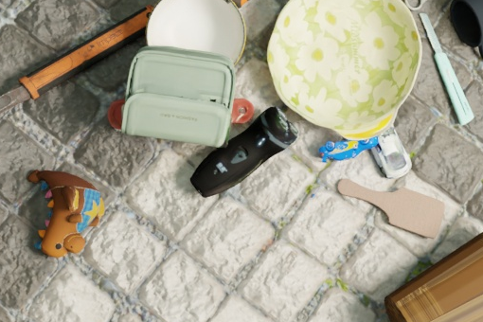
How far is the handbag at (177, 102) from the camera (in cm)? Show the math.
Edge pixels: (125, 87), (232, 103)
Actual size across the view ≈ 12.3 cm
Size in pixels = √((232 − 125)² + (103 − 87)²) = 108 px
Focal length ≈ 870 px
Depth = focal length × actual size / size in pixels = 870 × 12.3 / 108 = 99.1 cm
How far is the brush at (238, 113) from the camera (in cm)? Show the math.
Edge pixels: (106, 114), (254, 113)
Actual size across the view ≈ 17.8 cm
Size in pixels = √((254 − 106)² + (114 − 113)²) = 148 px
Depth = focal length × actual size / size in pixels = 870 × 17.8 / 148 = 104.6 cm
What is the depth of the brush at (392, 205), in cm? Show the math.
Edge pixels: (336, 186), (442, 222)
Actual size across the view ≈ 13.9 cm
Size in pixels = √((442 − 336)² + (222 − 186)²) = 112 px
Depth = focal length × actual size / size in pixels = 870 × 13.9 / 112 = 108.0 cm
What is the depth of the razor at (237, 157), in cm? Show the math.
Edge pixels: (196, 190), (288, 119)
Actual size across the view ≈ 13.8 cm
Size in pixels = √((288 − 196)² + (190 − 119)²) = 116 px
Depth = focal length × actual size / size in pixels = 870 × 13.8 / 116 = 103.5 cm
